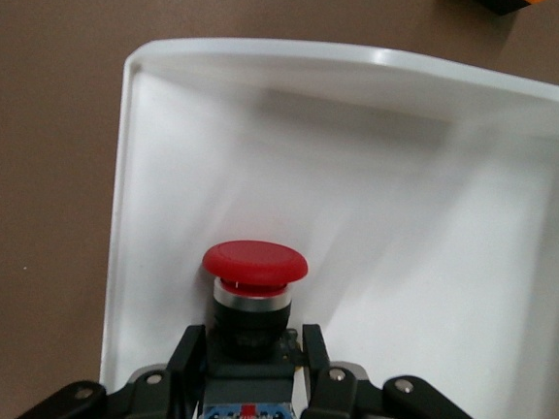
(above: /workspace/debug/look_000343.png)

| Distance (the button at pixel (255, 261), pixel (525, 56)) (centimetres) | 36 |
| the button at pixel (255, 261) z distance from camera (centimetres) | 13 |
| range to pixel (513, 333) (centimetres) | 19 |
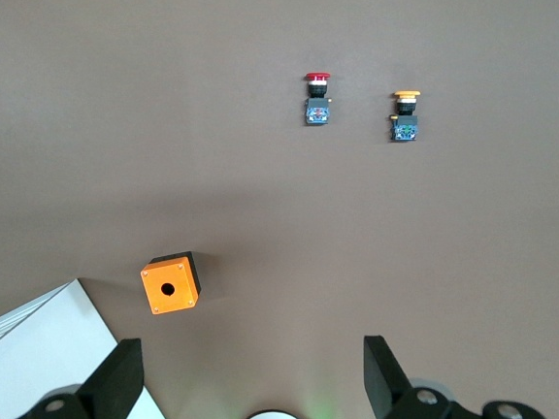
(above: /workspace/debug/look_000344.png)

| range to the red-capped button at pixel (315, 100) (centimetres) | 58 |
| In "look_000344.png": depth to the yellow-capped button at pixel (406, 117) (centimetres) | 58 |
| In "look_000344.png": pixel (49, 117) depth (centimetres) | 60 |
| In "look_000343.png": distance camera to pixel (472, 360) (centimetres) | 19 |
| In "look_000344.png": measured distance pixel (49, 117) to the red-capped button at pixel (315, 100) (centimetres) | 43 |
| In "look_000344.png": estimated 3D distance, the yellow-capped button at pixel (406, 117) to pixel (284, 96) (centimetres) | 20 |
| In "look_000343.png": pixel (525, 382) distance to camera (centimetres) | 19 |
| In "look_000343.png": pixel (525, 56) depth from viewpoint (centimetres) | 34 |
